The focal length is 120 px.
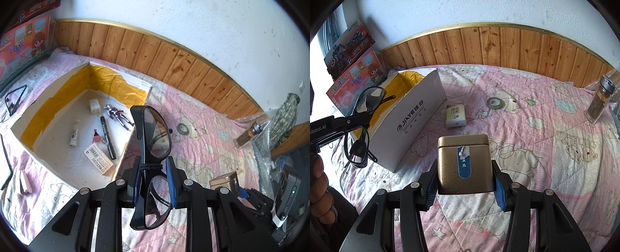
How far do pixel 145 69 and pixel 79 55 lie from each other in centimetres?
38.1

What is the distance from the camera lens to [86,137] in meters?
0.283

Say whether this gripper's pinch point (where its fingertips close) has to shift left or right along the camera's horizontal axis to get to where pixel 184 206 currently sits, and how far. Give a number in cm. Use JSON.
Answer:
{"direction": "right", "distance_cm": 2.1}

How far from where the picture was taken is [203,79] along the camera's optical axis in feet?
1.839

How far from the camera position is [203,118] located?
55.9 cm

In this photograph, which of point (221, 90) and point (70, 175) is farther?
point (221, 90)

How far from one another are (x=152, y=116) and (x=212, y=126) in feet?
1.668

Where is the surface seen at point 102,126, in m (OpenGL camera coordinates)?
(-0.144, 0.005, -0.319)

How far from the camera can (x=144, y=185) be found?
0.098 metres

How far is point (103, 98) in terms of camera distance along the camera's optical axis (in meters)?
0.383

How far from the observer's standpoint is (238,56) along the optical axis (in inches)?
16.41

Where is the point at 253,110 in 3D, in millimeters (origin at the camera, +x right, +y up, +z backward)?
(710, 129, -618)

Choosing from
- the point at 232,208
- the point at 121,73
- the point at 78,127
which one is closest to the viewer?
the point at 232,208

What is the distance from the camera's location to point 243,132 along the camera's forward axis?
1.727 feet

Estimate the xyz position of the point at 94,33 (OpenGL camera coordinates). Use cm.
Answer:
(-30.4, 49.0, -41.5)

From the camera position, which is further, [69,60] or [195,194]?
[69,60]

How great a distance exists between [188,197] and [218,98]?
0.706 metres

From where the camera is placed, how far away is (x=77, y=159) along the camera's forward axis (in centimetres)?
24.0

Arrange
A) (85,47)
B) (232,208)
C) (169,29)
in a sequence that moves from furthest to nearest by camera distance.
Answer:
(85,47) > (169,29) > (232,208)

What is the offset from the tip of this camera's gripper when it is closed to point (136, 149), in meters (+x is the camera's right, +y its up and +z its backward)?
(-0.046, -0.024, -0.192)

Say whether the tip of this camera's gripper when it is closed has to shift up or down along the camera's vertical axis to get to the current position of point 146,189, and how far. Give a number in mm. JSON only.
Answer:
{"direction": "down", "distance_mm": 19}

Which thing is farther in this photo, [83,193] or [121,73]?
[121,73]

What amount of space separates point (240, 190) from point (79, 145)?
0.384m

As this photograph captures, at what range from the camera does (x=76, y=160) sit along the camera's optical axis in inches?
9.37

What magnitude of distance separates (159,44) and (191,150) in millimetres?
487

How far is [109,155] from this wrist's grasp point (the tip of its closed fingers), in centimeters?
18.4

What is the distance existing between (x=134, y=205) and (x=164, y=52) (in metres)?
0.593
